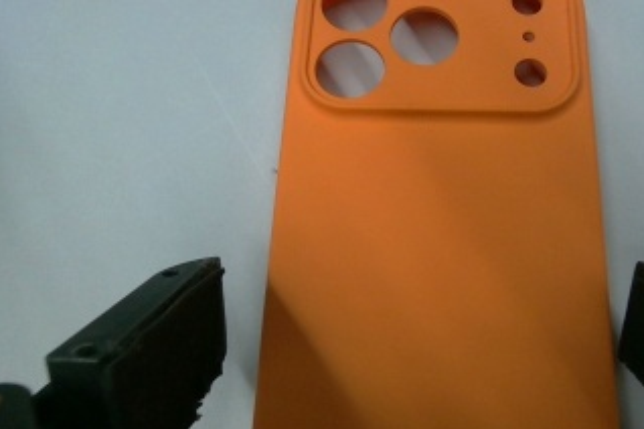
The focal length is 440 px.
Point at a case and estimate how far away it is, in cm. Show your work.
Location: (436, 233)
Edges: (272, 242), (602, 242)
Size in pixels = 602 - 272 = 330 px
True size ≈ 7.3 cm
Depth = focal length * true size / size in pixels = 440 * 7.3 / 330 = 9.7 cm
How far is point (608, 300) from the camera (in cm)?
9.3
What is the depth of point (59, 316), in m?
0.110
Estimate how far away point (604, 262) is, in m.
0.095
